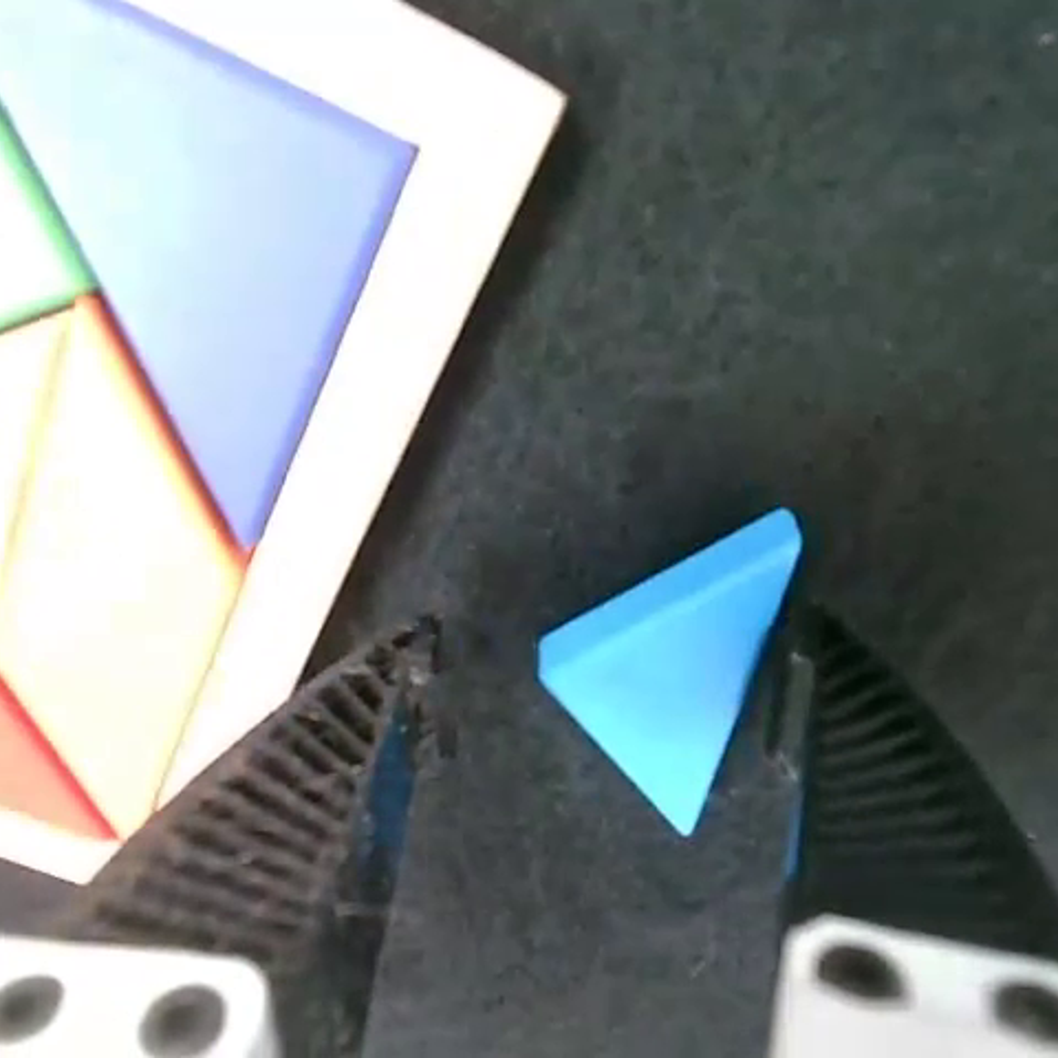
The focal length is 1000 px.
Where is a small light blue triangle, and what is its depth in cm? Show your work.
Pixel: (677, 660)
Edges: (583, 614), (748, 678)
Apparent size = sqrt((748 - 583)**2 + (678 - 614)**2) = 177 px
Physical size ~ 2.1 cm
Distance = focal length * physical size / apparent size = 1000 * 2.1 / 177 = 11.9 cm
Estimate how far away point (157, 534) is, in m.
0.117
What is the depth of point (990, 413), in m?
0.112
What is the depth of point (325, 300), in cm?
10.4
